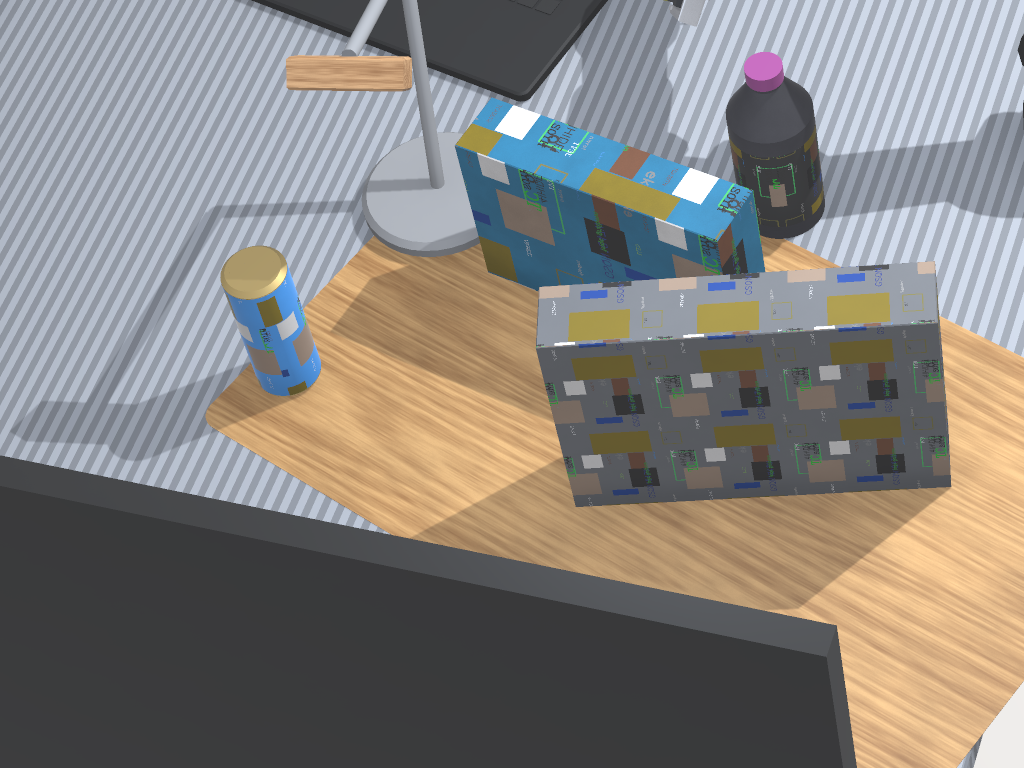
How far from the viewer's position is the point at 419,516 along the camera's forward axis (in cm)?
235.8

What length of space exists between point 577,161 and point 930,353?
0.337m

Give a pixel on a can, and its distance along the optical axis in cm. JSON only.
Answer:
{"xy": [271, 320], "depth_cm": 236.9}

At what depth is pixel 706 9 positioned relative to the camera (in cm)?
263.4

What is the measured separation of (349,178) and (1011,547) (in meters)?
0.671

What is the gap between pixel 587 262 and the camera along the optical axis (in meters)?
2.395

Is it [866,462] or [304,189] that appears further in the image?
[304,189]

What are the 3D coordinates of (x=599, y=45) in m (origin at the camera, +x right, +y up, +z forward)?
(0.075, 0.291, 2.628)

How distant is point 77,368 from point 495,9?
0.488 metres

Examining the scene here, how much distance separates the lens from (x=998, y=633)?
221.2cm

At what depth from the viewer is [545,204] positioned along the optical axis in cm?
236.3

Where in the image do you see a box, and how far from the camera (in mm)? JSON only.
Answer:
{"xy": [596, 207], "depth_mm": 2326}

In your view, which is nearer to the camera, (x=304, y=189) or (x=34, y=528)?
(x=34, y=528)

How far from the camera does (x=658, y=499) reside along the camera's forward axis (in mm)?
2325

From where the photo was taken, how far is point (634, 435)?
7.415 feet

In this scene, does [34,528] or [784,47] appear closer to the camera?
[34,528]

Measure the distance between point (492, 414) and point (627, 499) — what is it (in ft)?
0.476

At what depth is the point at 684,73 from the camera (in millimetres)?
2593

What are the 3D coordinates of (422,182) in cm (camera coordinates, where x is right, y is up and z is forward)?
(-7.4, 16.8, 254.1)
